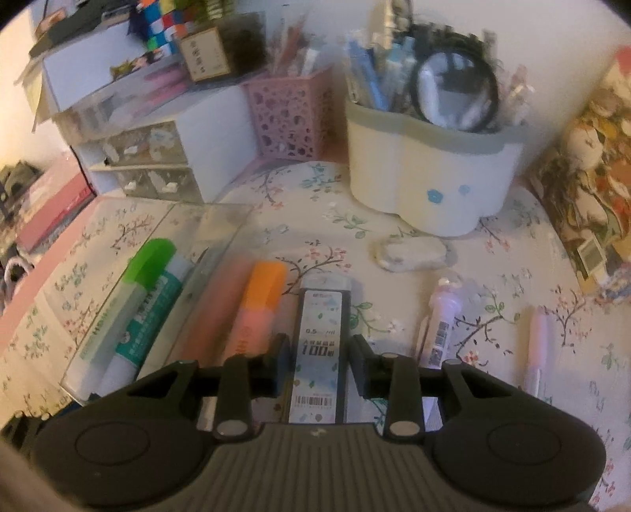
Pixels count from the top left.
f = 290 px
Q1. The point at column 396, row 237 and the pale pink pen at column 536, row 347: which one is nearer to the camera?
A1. pale pink pen at column 536, row 347

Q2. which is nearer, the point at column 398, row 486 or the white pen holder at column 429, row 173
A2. point at column 398, row 486

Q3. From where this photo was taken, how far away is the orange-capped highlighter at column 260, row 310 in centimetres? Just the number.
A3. 17.2

